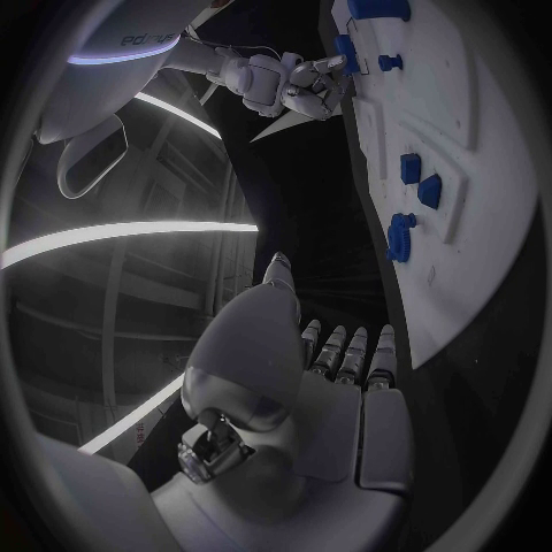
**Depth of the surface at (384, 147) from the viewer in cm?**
~16.4 cm.

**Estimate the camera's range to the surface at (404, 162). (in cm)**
~9.3 cm.

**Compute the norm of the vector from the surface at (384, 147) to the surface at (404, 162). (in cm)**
~11.1 cm.

